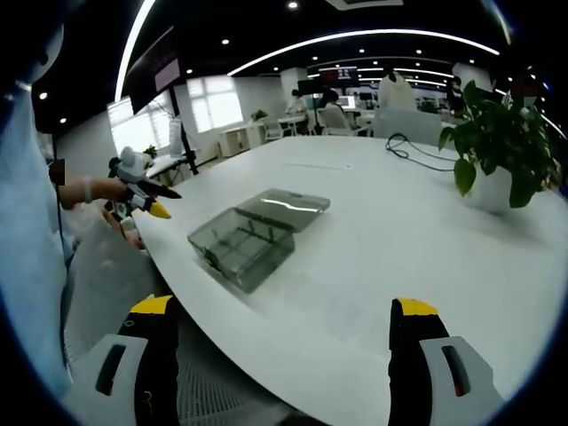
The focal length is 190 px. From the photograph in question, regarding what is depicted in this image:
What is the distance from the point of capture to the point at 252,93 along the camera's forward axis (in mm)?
4959

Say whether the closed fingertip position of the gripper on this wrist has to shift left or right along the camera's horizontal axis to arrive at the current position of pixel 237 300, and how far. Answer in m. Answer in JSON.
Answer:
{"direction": "left", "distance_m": 0.069}

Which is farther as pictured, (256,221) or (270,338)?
(256,221)

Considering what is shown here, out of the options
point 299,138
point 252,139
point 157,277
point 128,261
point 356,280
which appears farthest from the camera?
point 252,139

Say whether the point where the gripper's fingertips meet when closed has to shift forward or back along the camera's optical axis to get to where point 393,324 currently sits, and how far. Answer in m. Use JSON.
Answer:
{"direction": "back", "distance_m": 0.052}

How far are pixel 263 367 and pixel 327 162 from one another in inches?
25.63

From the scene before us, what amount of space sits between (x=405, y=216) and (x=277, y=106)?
6.74 metres

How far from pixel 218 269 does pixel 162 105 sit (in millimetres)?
5186

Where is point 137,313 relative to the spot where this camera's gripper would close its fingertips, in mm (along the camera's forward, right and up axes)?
(-62, -78, 13)

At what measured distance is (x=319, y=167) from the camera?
0.64 meters

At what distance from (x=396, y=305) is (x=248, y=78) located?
21.282 feet

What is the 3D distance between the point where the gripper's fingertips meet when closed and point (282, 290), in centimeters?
12.4

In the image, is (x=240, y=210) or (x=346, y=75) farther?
(x=346, y=75)

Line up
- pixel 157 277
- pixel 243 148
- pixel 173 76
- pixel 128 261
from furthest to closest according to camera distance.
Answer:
1. pixel 243 148
2. pixel 173 76
3. pixel 157 277
4. pixel 128 261

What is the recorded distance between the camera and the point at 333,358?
0.493 ft

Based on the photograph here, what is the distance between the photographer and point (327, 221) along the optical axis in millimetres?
360

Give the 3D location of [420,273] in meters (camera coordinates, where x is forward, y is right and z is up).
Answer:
(0.208, 0.194, -0.080)

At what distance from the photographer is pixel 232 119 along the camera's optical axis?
4829 millimetres

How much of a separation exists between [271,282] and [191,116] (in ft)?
17.09

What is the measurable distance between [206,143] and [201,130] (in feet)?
1.24

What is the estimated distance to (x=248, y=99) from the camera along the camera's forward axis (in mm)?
4926

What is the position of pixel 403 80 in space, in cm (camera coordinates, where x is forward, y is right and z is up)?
(139.3, 136.7, 157.6)

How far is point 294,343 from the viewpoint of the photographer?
0.18m

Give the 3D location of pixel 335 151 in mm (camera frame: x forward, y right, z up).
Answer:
(786, 231, 297)

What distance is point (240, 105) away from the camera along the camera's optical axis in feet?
15.87

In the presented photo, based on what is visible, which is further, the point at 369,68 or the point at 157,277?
the point at 369,68

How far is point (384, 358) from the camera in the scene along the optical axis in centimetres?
13.4
